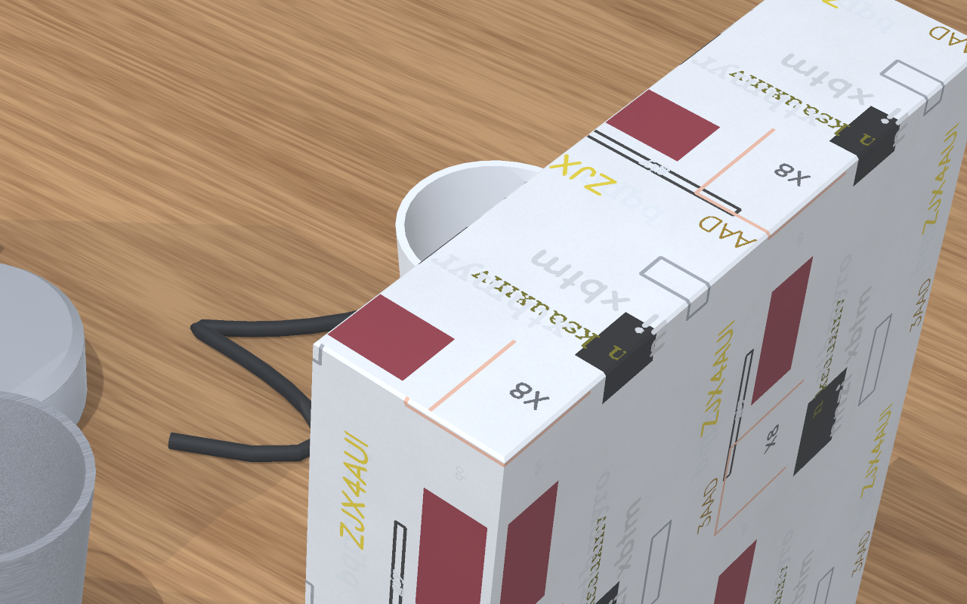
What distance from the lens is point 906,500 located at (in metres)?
0.969

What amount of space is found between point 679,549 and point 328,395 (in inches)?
5.10

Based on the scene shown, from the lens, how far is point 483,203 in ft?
3.101

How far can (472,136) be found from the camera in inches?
43.56

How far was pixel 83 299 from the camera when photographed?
3.342 feet

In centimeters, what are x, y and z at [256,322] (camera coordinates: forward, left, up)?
(100.6, 8.5, -0.8)

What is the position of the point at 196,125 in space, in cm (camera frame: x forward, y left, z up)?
(110.0, 11.8, 7.2)

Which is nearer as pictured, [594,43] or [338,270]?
[338,270]

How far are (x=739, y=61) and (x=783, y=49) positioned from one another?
0.013 meters

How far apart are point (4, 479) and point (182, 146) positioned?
0.878 feet

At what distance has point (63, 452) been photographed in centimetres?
83.2

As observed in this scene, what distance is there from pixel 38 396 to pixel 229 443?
71 millimetres

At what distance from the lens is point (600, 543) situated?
0.651 meters

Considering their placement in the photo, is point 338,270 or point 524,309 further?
point 338,270

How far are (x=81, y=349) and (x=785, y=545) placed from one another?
29.9cm

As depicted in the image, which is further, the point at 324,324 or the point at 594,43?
the point at 594,43

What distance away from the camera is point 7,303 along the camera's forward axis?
3.160 feet

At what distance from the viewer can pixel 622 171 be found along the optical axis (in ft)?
2.156

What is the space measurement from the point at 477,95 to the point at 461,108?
0.037 ft

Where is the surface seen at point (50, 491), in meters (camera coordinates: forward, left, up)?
(0.846, 0.137, -0.060)

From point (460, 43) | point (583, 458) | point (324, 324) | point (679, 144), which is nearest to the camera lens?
point (583, 458)

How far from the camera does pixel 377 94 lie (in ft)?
3.683

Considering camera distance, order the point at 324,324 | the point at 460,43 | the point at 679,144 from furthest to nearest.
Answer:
the point at 460,43 > the point at 324,324 > the point at 679,144
